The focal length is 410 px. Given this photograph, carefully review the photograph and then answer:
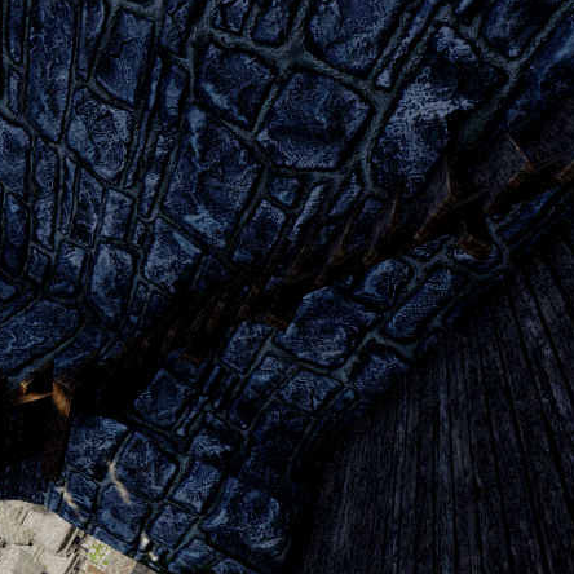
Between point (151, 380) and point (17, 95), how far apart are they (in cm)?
337

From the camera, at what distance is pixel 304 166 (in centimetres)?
376

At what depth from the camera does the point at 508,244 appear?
3611 mm

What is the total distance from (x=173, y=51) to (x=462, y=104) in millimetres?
2332

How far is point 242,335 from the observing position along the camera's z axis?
4900 mm

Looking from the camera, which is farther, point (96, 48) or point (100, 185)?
point (100, 185)

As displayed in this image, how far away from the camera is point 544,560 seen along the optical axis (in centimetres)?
182

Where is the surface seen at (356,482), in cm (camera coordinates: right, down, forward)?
(69, 197, 400)

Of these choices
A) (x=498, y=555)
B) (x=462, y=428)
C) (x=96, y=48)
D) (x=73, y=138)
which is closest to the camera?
(x=498, y=555)

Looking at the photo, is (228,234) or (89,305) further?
(89,305)

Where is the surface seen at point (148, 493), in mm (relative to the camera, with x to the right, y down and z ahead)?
(-1512, 2244, 4222)

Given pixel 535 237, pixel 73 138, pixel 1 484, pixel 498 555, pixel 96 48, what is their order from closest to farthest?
pixel 498 555 < pixel 535 237 < pixel 96 48 < pixel 73 138 < pixel 1 484

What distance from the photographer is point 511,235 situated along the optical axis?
357cm

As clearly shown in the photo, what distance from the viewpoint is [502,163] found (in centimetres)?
276

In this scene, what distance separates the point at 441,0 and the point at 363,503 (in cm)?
393

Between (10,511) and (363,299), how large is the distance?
22.5m

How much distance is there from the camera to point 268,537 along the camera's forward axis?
163 inches

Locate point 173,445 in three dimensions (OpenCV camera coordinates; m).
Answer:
(-1.34, 1.87, 4.64)

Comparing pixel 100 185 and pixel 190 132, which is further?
pixel 100 185

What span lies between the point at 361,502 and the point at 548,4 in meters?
3.95

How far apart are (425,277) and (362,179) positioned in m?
1.09

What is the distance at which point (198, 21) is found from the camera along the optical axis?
3.45m

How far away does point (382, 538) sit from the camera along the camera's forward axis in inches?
119
